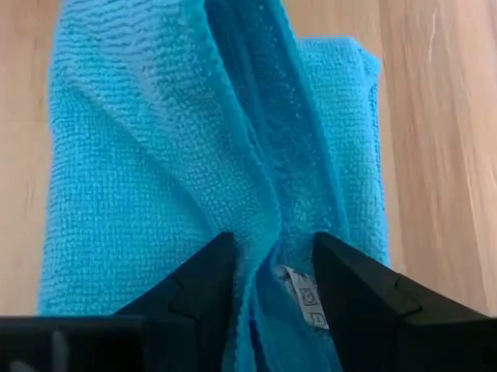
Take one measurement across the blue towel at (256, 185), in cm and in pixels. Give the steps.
True span: about 10.9 cm
Opposite edges: (50, 185), (381, 185)
Span in pixels = 381 - 50 = 331 px
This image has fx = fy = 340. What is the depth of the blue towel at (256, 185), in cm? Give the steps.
Distance from the camera = focal length * true span / span in pixels = 340 * 10.9 / 331 = 11.2 cm
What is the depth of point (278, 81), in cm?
11.0
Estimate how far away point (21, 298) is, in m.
0.113
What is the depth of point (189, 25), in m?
0.099
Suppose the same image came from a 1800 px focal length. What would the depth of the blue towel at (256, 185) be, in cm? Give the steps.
Distance from the camera = focal length * true span / span in pixels = 1800 * 10.9 / 331 = 59.3 cm
